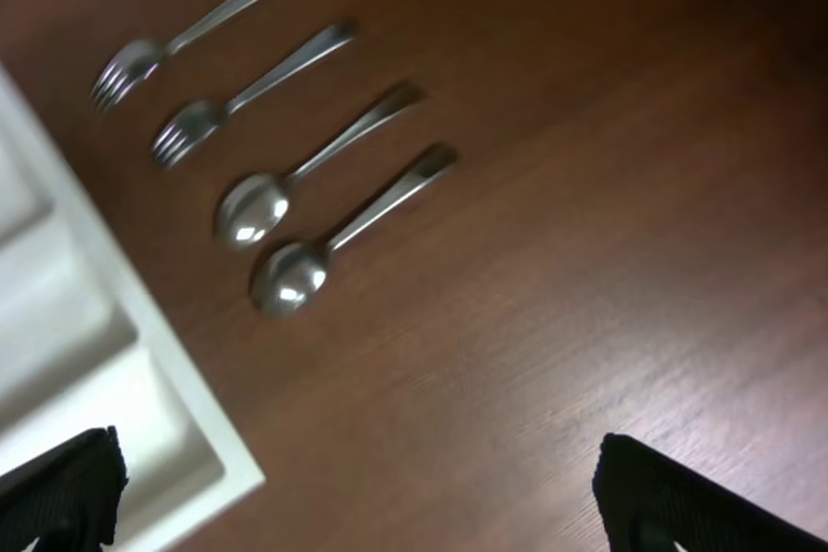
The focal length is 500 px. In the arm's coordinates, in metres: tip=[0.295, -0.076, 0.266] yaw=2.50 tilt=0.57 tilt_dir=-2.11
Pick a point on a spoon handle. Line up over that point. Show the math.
Spoon handle: pixel (436, 161)
Going straight down, the gripper lands at: (379, 373)
Gap right in the picture ~ 0.042 m
Gap up in the picture ~ 0.158 m
Picture right, in the arm's axes = (cos(yaw), sin(yaw)) = (cos(2.50), sin(2.50)) = (-0.801, 0.598)
Picture up, in the arm's axes = (-sin(yaw), cos(yaw)) = (-0.598, -0.801)
Move = gap right * picture right + gap up * picture up = 0.042 * (-0.801, 0.598) + 0.158 * (-0.598, -0.801) = (-0.128, -0.101) m
Target = tip + move = (0.295, -0.076) + (-0.128, -0.101) = (0.167, -0.177) m
Distance to move = sqrt((-0.128)**2 + (-0.101)**2) = 0.163 m
Lined up already (within 0.02 m)? 0.163 >= 0.02, so no
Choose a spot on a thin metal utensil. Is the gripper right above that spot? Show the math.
Thin metal utensil: pixel (197, 121)
Going straight down, the gripper lands at: (379, 373)
Gap right in the picture ~ -0.139 m
Gap up in the picture ~ 0.187 m
Picture right, in the arm's axes = (cos(yaw), sin(yaw)) = (cos(2.50), sin(2.50)) = (-0.801, 0.598)
Picture up, in the arm's axes = (-sin(yaw), cos(yaw)) = (-0.598, -0.801)
Move = gap right * picture right + gap up * picture up = -0.139 * (-0.801, 0.598) + 0.187 * (-0.598, -0.801) = (0.000, -0.233) m
Target = tip + move = (0.295, -0.076) + (0.000, -0.233) = (0.295, -0.309) m
Distance to move = sqrt(0.000**2 + (-0.233)**2) = 0.233 m
Lined up (within 0.02 m)? 0.233 >= 0.02, so no
